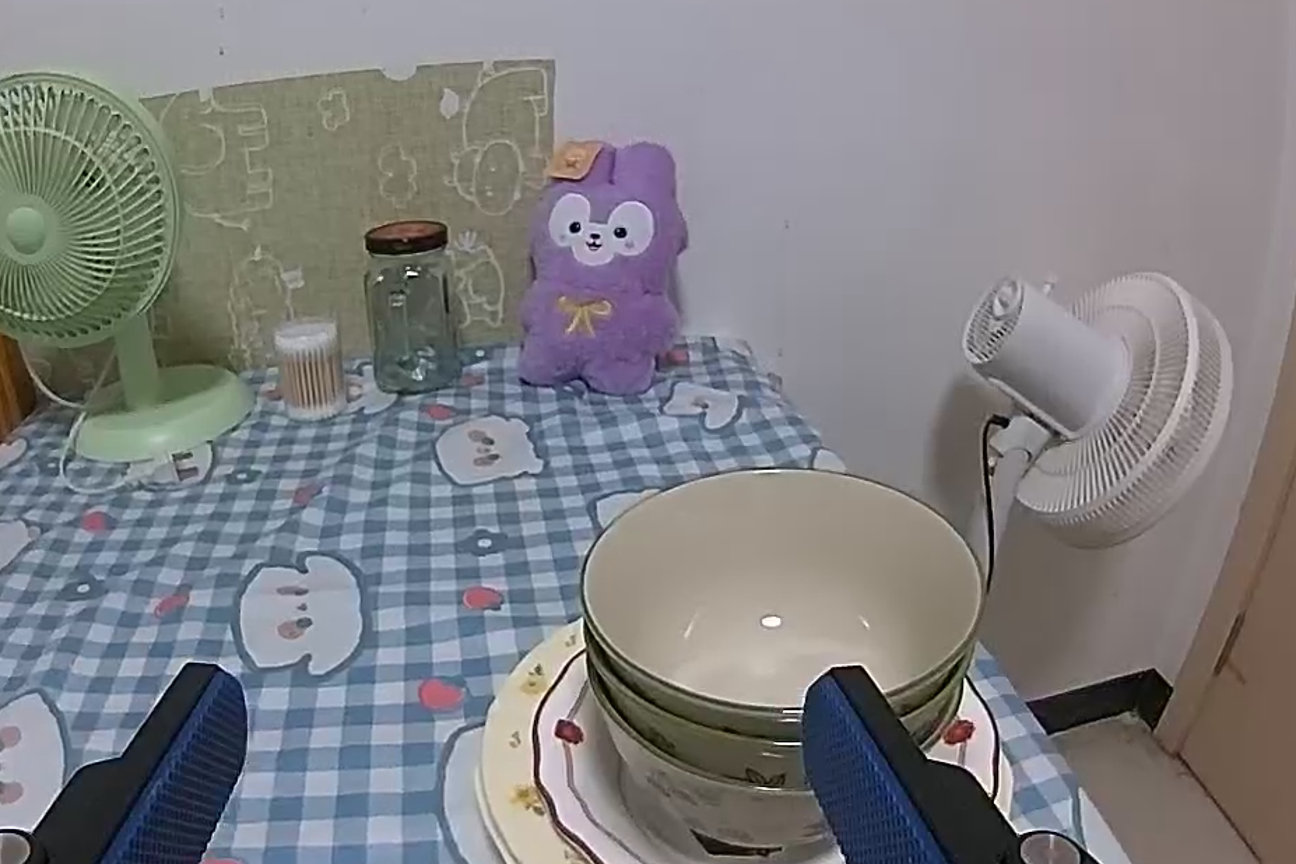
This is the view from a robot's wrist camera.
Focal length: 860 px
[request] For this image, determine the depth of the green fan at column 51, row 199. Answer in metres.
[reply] 0.521 metres or so.
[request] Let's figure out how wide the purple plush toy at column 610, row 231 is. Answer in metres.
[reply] I'd estimate 0.119 metres.
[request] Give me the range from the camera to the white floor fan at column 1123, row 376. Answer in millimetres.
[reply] I'd estimate 676 millimetres.
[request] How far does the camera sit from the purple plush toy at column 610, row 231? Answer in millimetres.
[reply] The purple plush toy at column 610, row 231 sits about 709 millimetres away.
